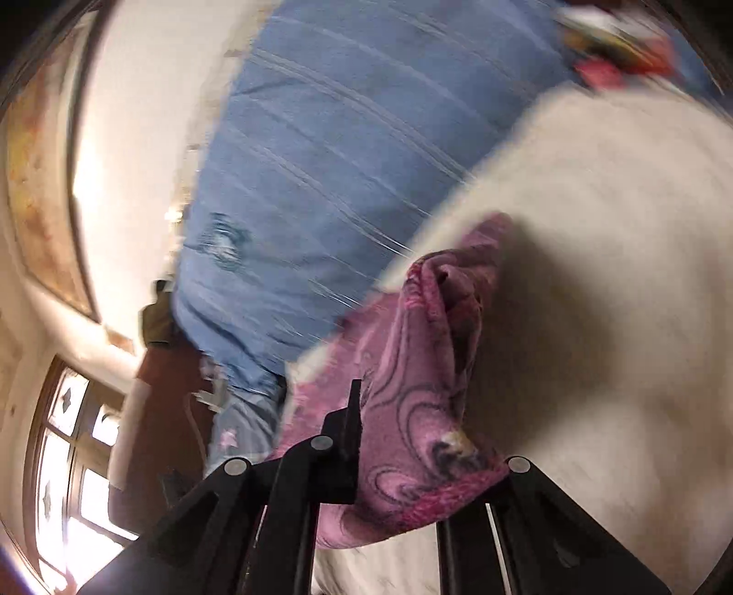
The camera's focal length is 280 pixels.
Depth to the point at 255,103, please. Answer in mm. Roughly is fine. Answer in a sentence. Relative to the camera, the point at 255,103 sits at a depth of 323mm.
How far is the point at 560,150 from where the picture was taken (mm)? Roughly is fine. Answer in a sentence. The camera sees the point at 560,150 at a depth of 194mm.
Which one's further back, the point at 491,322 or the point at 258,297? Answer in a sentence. Ranking the point at 491,322 and the point at 258,297 by depth, the farther comes out as the point at 258,297.
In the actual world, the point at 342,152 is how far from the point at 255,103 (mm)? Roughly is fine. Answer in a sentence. A straight line from the point at 342,152 to the point at 255,103 would be 176mm long.
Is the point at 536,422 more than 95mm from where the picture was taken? yes
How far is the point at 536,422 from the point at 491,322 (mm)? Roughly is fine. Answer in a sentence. The distance separating the point at 536,422 and the point at 491,322 is roughly 93mm.
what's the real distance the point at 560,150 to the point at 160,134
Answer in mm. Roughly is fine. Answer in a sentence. Measured in 3D, the distance from the point at 560,150 to the point at 160,134 is 1000mm.
